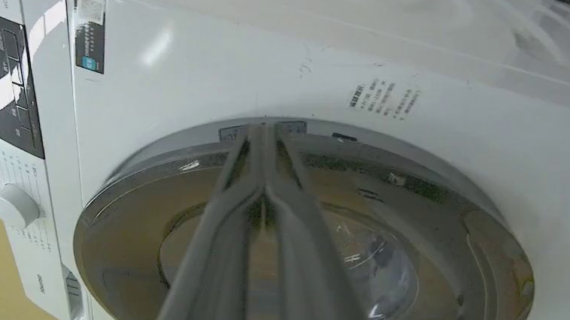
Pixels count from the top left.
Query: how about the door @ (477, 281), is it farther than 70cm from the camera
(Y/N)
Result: N.
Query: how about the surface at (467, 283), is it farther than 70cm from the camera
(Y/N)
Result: N.
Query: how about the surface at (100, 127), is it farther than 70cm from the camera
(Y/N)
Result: N.
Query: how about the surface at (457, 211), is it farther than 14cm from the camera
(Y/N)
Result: Y.
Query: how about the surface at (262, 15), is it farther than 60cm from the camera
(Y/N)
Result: N.
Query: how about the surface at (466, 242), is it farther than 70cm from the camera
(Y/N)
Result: N.
